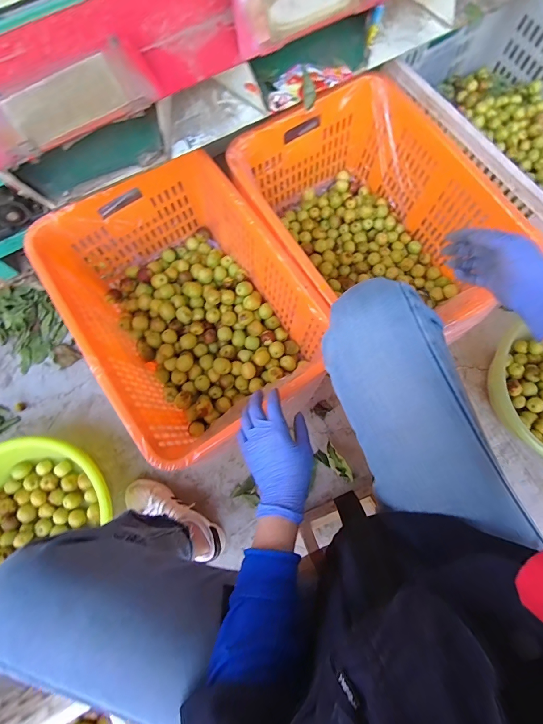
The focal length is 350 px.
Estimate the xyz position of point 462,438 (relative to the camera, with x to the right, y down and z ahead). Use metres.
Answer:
(0.203, 0.081, 0.371)

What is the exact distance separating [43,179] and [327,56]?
53.4 centimetres

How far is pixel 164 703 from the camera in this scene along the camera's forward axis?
0.31 m

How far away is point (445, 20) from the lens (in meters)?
0.65

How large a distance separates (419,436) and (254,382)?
0.42 m

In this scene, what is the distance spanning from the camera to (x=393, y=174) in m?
0.80

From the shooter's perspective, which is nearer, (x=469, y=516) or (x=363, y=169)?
(x=469, y=516)

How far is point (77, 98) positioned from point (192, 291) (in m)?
0.38

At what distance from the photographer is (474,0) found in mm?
659

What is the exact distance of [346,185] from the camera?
879mm

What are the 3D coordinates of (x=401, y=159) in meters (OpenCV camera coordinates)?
(0.284, -0.443, 0.761)

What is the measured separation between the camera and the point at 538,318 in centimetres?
38.7

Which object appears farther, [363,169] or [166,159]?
[363,169]

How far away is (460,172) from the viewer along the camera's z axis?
660 mm

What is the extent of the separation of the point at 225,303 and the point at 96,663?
0.63m

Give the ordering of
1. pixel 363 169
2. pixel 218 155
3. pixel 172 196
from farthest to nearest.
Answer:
pixel 363 169 > pixel 172 196 > pixel 218 155

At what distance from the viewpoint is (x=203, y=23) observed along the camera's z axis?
0.52m

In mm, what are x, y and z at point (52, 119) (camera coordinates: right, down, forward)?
(-306, -338, 487)

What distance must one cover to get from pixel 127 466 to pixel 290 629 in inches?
23.35

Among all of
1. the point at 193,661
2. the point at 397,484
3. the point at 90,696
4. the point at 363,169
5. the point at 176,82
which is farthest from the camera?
the point at 363,169

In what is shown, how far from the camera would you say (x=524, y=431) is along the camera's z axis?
68.1 cm

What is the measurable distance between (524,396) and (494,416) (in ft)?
0.24

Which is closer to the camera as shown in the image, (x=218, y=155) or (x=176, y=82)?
(x=176, y=82)
